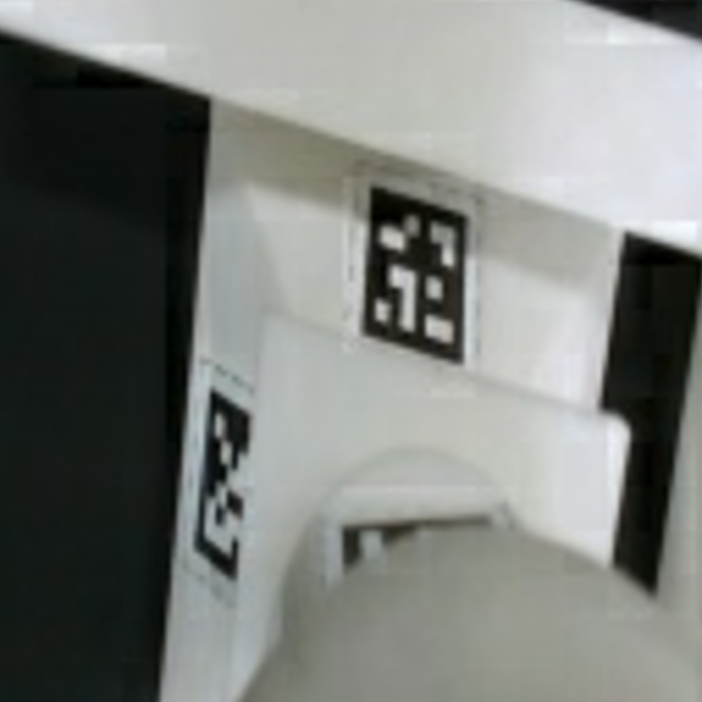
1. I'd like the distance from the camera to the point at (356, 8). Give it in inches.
About 6 inches from the camera.
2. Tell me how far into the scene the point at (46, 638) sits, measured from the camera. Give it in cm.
Close to 20 centimeters.
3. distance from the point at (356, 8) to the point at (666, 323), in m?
Close to 0.09 meters.
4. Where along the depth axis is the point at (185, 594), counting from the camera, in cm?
Roughly 18 centimeters from the viewpoint.
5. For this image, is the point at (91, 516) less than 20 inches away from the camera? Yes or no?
Yes.
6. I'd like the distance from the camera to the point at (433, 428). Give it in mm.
About 130 millimeters from the camera.
